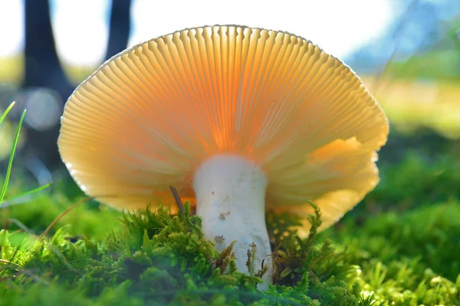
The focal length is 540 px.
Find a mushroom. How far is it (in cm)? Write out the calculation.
Location: (226, 131)
Edge pixels: (63, 122), (385, 140)
Size in the image = sqrt((385 - 63)^2 + (140 - 122)^2) = 323 px
True size ≈ 8.6 cm
Distance from the camera = focal length * true size / size in the image = 540 * 8.6 / 323 = 14.4 cm
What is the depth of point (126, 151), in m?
0.150
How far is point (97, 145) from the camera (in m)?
0.151
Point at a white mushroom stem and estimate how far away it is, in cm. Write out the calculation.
Location: (234, 208)
Edge pixels: (216, 156), (262, 289)
Size in the image = sqrt((262 - 216)^2 + (289 - 156)^2) = 141 px
True size ≈ 3.8 cm
Distance from the camera = focal length * true size / size in the image = 540 * 3.8 / 141 = 14.6 cm
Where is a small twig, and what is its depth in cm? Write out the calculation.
Location: (64, 214)
Edge pixels: (38, 236), (93, 196)
Size in the image = sqrt((93 - 38)^2 + (236 - 196)^2) = 68 px
True size ≈ 1.9 cm
Distance from the camera = focal length * true size / size in the image = 540 * 1.9 / 68 = 15.1 cm
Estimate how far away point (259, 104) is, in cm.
13.9
